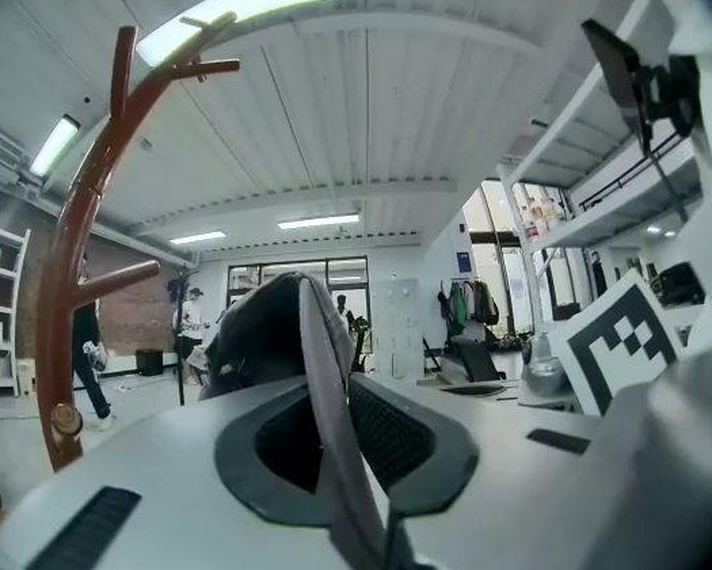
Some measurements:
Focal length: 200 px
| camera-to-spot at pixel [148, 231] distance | 2.44 metres |
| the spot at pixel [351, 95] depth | 1.29 metres |
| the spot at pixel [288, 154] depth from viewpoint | 1.85 metres |
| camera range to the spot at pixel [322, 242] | 4.17 metres |
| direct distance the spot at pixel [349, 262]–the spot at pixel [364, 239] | 0.56 metres |
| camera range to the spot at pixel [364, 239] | 4.11 metres |
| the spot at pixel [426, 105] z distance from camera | 1.39 metres |
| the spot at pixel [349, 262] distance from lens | 4.12 metres |
